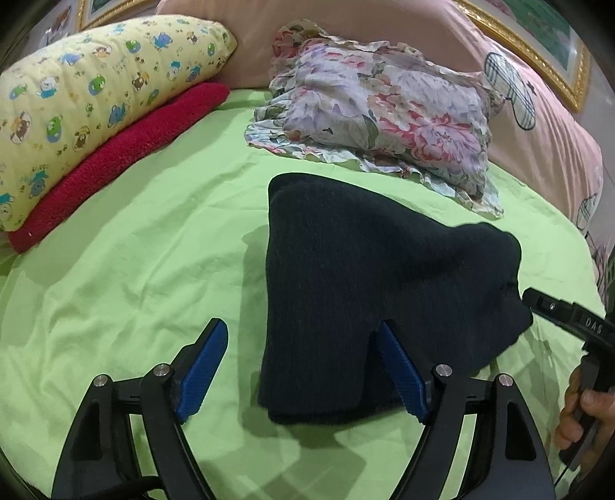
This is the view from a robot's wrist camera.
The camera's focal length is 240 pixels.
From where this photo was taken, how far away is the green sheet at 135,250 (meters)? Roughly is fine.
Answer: 0.17 m
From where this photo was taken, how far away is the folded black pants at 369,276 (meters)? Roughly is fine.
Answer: 0.13 m
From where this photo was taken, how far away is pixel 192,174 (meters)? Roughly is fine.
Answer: 0.25 m
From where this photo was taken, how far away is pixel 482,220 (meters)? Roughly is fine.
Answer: 0.31 m
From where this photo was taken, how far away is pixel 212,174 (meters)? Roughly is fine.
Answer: 0.26 m
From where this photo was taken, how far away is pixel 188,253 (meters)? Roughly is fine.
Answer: 0.19 m
